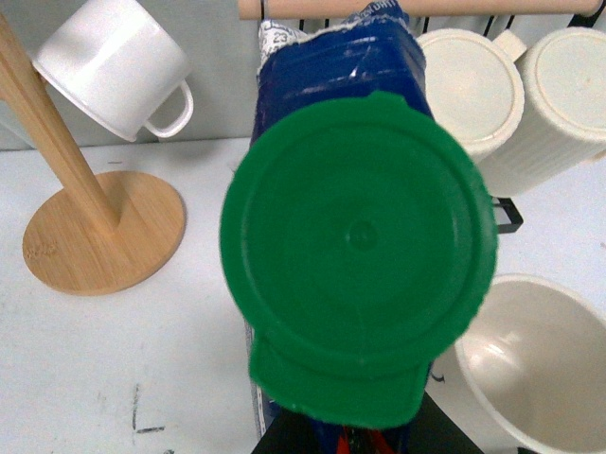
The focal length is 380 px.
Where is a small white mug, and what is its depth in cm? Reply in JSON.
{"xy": [110, 59], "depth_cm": 20.7}
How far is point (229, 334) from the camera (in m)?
0.271
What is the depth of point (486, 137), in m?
0.194
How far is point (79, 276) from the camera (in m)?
0.281
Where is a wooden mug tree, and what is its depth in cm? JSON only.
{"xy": [108, 231], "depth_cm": 30.1}
